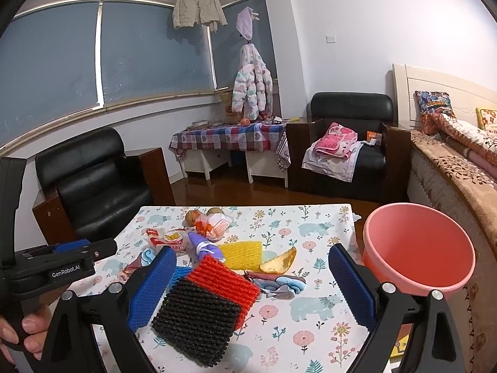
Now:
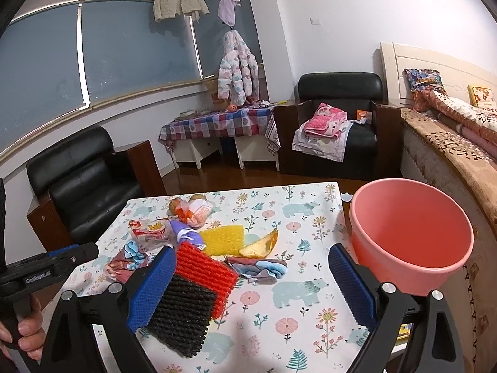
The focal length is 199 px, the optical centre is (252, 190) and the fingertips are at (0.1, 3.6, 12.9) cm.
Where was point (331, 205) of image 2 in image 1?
[345, 226]
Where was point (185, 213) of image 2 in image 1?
[204, 226]
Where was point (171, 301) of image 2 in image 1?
[193, 312]
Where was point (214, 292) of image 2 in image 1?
[239, 305]
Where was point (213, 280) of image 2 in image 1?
[236, 293]
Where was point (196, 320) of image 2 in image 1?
[220, 331]
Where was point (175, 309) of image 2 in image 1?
[198, 320]
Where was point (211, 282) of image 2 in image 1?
[234, 295]
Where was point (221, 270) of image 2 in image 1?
[244, 284]
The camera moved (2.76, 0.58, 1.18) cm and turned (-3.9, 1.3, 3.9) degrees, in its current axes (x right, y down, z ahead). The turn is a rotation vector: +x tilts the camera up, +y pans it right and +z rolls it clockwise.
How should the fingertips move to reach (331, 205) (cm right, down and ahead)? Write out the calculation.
Match in image 1: (345, 226)
Lens distortion: small
With the camera's turn undone = (345, 226) rotated by (3.9, -1.3, -3.9) degrees = (340, 206)
Disparity in x = 340 - 331 = 9 px, too small to triangulate
Depth by eye: about 32.9 cm
Right of the camera: about 13.9 cm
Down from the camera: about 2.5 cm
From the fingertips = (right, down, depth) - fingertips = (13.9, 2.5, 32.9) - (0.1, 3.6, 12.9) = (13.8, -1.1, 20.0) cm
Between the fingers? no
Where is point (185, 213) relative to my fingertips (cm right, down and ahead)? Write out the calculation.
Match in image 1: (204, 226)
Lens distortion: too large to triangulate
Depth by eye: about 32.9 cm
Right of the camera: about -11.6 cm
Down from the camera: about 3.9 cm
From the fingertips = (right, down, depth) - fingertips = (-11.6, 3.9, 32.9) - (0.1, 3.6, 12.9) = (-11.7, 0.3, 20.0) cm
Between the fingers? no
